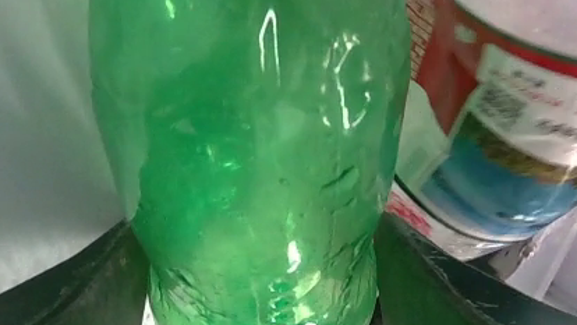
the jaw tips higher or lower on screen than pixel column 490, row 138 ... lower
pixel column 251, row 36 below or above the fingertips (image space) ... above
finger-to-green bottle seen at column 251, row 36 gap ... 2.7 inches
